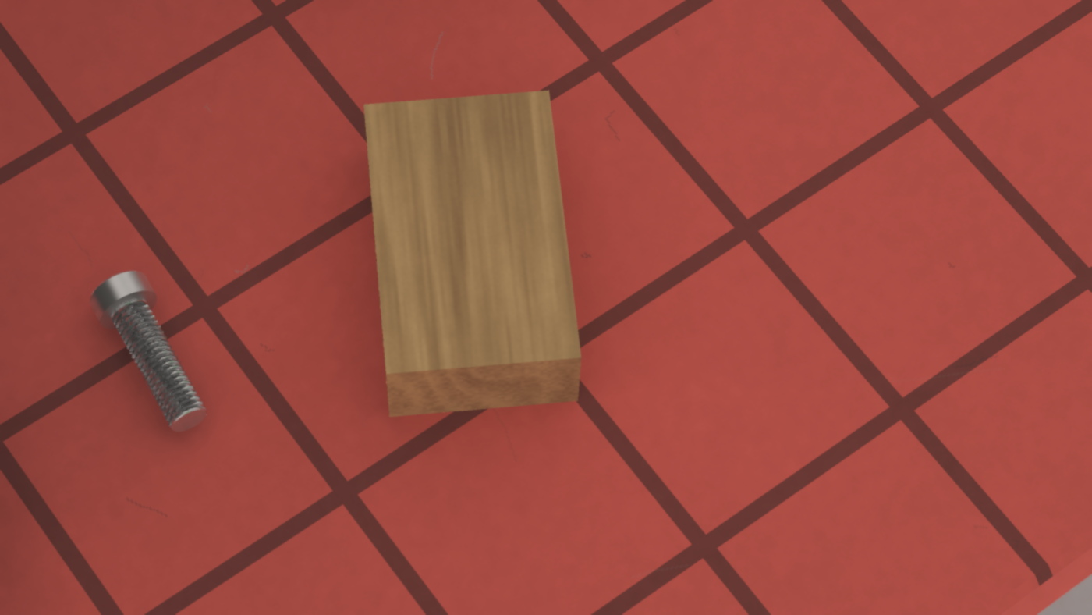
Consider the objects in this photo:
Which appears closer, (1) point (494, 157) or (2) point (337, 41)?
(1) point (494, 157)

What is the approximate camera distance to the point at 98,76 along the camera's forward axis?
54.8 cm

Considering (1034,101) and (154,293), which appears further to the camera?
(1034,101)

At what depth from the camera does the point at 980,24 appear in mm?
559

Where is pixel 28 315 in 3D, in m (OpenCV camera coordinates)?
(-0.105, 0.002, 0.522)

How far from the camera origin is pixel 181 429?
507 mm

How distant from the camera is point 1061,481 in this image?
0.511 metres

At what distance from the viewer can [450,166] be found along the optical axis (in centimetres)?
51.7

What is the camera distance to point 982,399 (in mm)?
519

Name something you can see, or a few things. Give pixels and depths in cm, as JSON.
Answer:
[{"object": "block", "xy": [471, 254], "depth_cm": 50.8}]

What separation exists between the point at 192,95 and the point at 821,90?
0.134 meters

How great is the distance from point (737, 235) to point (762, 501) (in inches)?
2.34

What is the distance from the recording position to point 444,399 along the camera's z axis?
509 millimetres

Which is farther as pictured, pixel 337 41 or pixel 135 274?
pixel 337 41

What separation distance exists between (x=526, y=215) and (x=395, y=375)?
0.043 m

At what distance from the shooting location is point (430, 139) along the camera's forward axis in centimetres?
52.0

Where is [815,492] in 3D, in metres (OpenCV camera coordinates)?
(0.053, 0.037, 0.509)

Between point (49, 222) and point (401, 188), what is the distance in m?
0.076
